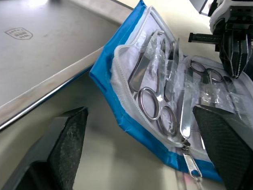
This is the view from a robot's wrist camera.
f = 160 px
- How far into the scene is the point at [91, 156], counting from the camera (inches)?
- 3.9 inches
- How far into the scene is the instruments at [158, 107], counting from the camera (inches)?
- 4.6 inches
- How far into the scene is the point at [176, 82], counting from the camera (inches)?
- 6.0 inches
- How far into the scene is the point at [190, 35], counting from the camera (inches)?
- 10.0 inches
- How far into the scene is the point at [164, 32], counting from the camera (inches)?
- 7.6 inches
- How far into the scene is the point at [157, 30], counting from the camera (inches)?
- 6.7 inches
